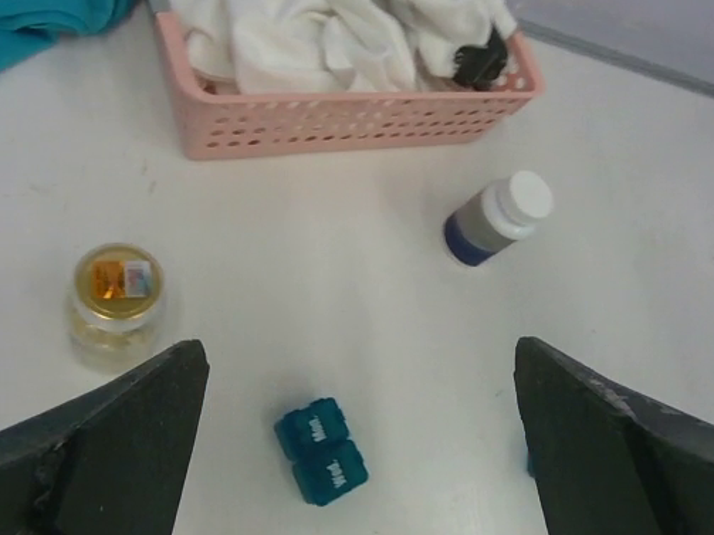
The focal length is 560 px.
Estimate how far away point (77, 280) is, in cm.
24.6
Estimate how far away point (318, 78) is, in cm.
38.6
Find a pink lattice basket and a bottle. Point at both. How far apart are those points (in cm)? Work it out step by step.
Pink lattice basket: pixel (220, 125), depth ≈ 35.6 cm
Bottle: pixel (504, 213), depth ≈ 39.9 cm
Difference in the image plane ≈ 20.0 cm
Depth difference = 39.9 - 35.6 = 4.3 cm
Distance = sqrt(difference in the image plane^2 + depth difference^2) = sqrt(20.0^2 + 4.3^2) = 20.5 cm
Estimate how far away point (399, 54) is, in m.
0.411
